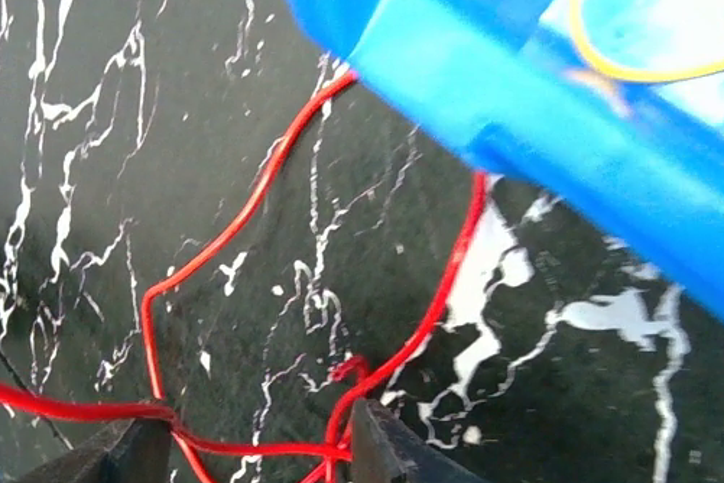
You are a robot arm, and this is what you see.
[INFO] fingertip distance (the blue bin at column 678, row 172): 99 millimetres
